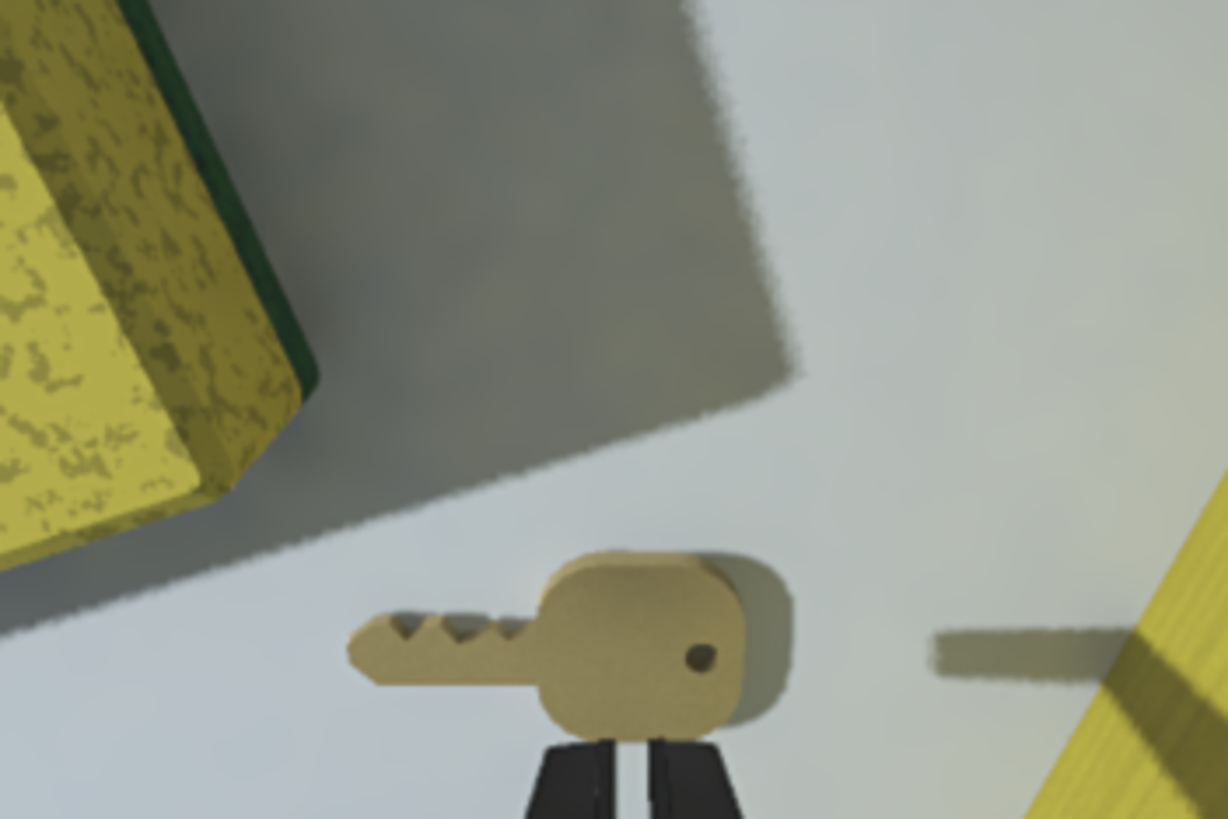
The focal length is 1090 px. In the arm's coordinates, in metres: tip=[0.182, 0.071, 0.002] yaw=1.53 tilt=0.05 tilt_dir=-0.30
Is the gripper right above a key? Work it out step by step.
Key: pixel (589, 649)
Spot straight below the gripper: (632, 655)
Gap right in the image ≈ -0.005 m
Gap up in the image ≈ 0.002 m
Image right, in the arm's axes = (cos(yaw), sin(yaw)) = (cos(1.53), sin(1.53)) = (0.041, 0.999)
Image up, in the arm's axes = (-sin(yaw), cos(yaw)) = (-0.999, 0.041)
Move = gap right * image right + gap up * image up = -0.005 * (0.041, 0.999) + 0.002 * (-0.999, 0.041) = (-0.002, -0.005) m
New position = tip + move = (0.182, 0.071) + (-0.002, -0.005) = (0.180, 0.066) m
Distance to move = sqrt((-0.002)^2 + (-0.005)^2) = 0.005 m
Lined up (within 0.02 m)? 0.005 < 0.02, so yes
